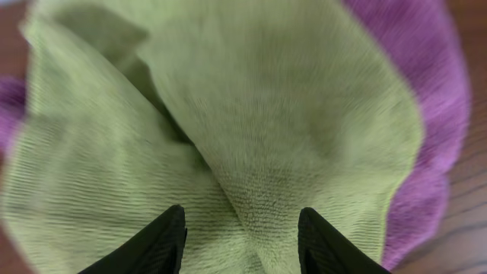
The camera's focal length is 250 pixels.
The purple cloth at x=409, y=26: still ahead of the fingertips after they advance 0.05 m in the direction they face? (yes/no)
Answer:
Yes.
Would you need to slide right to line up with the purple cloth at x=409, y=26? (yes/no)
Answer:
Yes.
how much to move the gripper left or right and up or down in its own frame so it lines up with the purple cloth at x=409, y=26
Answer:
Right by 0.111 m, up by 0.070 m.
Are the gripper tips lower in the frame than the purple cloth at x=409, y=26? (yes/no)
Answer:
Yes.
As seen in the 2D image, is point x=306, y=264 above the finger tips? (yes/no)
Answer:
No.
